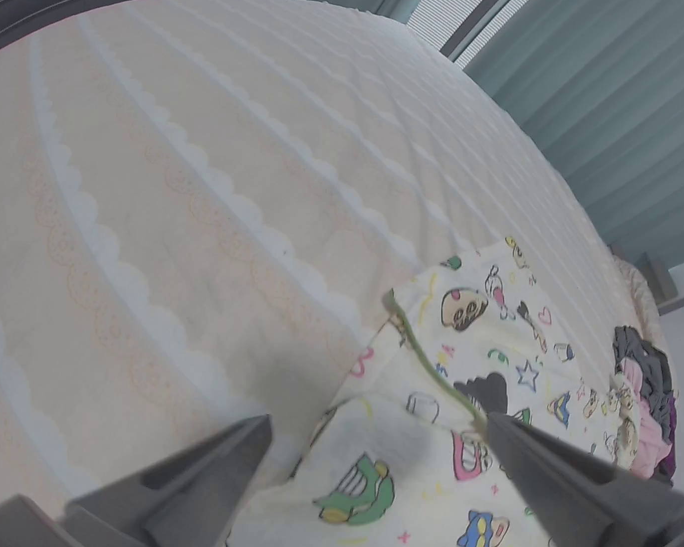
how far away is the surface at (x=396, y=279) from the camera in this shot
around 0.18 m
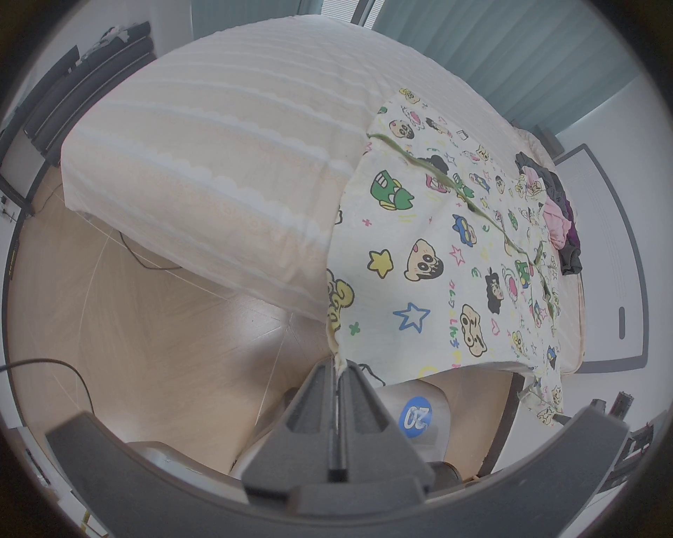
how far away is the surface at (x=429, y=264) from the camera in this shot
around 0.17 m
